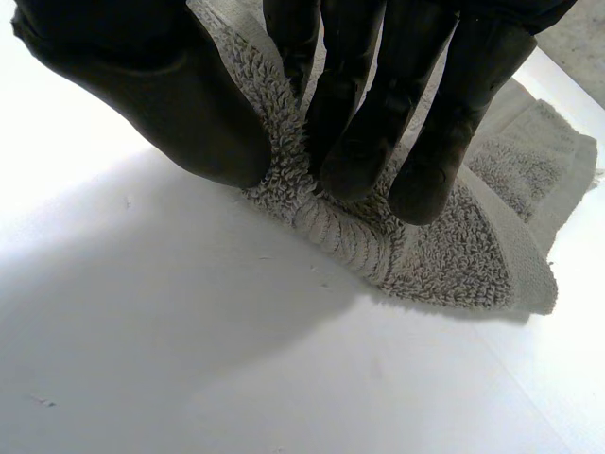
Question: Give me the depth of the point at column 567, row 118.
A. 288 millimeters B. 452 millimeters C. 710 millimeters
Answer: B

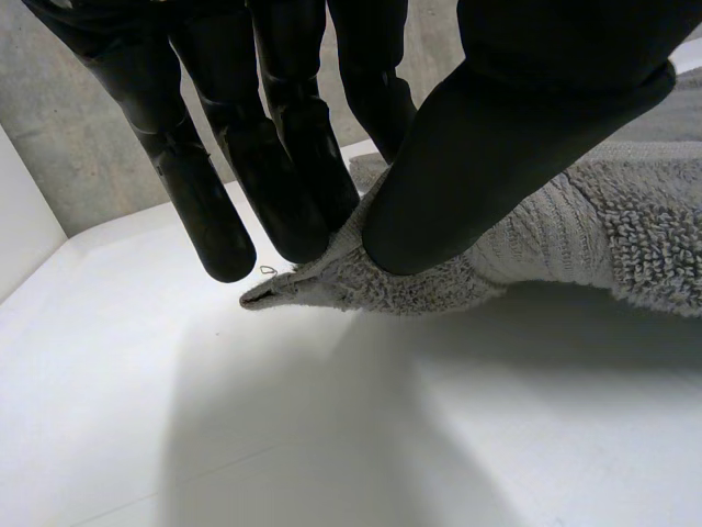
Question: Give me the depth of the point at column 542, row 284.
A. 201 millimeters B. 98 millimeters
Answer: A

